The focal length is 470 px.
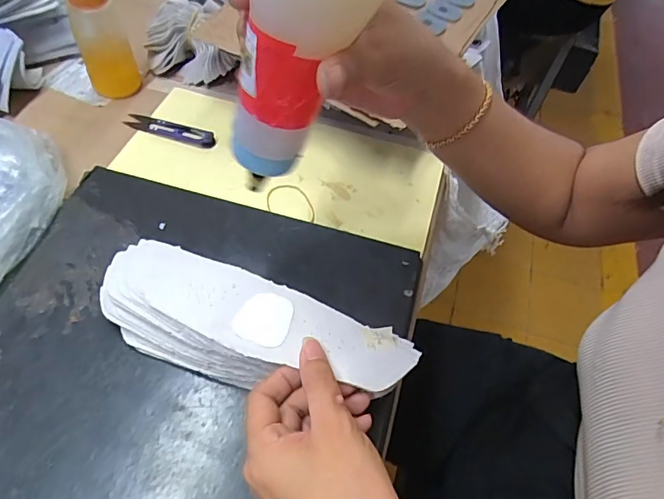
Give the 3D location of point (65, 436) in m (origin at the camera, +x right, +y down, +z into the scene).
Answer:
(-0.170, 0.119, 0.298)

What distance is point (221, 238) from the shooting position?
39.0 centimetres

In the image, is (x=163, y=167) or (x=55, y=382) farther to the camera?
(x=163, y=167)

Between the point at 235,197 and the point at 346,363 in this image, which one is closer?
the point at 346,363

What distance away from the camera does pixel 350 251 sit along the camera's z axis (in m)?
0.40

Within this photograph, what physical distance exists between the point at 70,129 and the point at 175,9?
0.589 ft

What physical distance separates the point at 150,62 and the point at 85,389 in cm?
37.5

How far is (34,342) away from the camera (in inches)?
13.05

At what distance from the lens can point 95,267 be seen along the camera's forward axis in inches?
14.46

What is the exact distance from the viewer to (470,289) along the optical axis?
1.28m

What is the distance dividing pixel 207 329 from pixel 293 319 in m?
0.06

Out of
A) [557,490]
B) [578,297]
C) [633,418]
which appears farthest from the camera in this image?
[578,297]

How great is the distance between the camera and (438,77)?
28.6cm

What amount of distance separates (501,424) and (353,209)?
251 mm

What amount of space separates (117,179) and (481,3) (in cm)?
46.2

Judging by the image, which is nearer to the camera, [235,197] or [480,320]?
[235,197]

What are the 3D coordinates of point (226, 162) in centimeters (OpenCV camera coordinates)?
(-11.1, -9.2, 49.0)

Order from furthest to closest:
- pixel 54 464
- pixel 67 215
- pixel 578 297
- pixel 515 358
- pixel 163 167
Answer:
1. pixel 578 297
2. pixel 515 358
3. pixel 163 167
4. pixel 67 215
5. pixel 54 464

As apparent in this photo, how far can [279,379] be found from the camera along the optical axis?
27.6 centimetres

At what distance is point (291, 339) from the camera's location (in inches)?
11.57

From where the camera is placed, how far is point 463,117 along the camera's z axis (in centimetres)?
31.8

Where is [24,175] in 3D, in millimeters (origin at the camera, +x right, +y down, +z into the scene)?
(-254, -61, 385)

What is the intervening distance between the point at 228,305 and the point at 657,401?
0.801 ft
